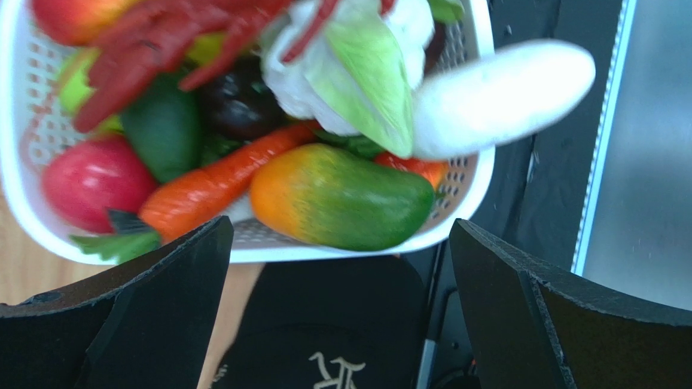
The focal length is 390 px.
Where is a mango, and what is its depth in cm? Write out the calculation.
Position in the image: (342, 198)
Endpoints: (255, 174), (420, 227)
Size in pixels = sqrt((420 - 255)^2 + (227 - 174)^2) = 173 px
Real size ≈ 11.4 cm
Depth = focal length * real size / size in pixels = 390 * 11.4 / 173 = 25.7 cm
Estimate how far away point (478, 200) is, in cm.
27.4
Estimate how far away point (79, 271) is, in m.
0.364
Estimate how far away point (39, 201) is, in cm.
28.1
